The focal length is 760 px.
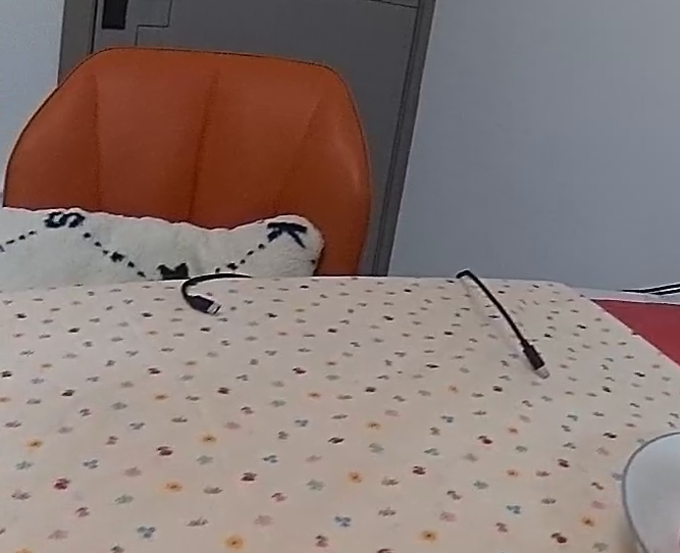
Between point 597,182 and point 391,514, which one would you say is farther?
point 597,182

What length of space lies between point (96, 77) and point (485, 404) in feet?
2.457

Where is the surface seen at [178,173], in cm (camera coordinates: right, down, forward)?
(-21.2, -14.1, 99.3)

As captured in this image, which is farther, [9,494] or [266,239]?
[266,239]

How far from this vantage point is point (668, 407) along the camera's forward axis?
493 millimetres

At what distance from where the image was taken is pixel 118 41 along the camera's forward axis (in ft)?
5.253

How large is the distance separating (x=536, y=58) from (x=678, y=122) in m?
0.419

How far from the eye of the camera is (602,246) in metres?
1.327

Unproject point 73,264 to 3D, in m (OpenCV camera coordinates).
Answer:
(-0.305, -0.022, 0.843)

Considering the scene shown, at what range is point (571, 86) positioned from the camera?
1399 millimetres

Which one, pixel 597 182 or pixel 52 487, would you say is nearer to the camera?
pixel 52 487

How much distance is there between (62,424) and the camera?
0.368m

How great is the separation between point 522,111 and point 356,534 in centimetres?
135.5

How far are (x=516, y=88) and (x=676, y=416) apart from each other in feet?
3.921

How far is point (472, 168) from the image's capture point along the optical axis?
1703mm

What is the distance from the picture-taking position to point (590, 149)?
135.2cm

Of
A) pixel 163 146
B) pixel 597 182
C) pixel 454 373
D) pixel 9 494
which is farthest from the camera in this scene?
pixel 597 182

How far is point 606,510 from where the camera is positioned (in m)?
0.360

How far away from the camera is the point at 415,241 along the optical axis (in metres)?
1.928

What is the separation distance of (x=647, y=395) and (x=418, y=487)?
23.8 cm

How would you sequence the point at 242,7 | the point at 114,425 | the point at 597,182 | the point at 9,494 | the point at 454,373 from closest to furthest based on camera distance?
the point at 9,494
the point at 114,425
the point at 454,373
the point at 597,182
the point at 242,7

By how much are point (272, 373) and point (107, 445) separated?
4.98 inches

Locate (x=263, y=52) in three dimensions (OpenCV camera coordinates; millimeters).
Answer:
(-178, -535, 1743)
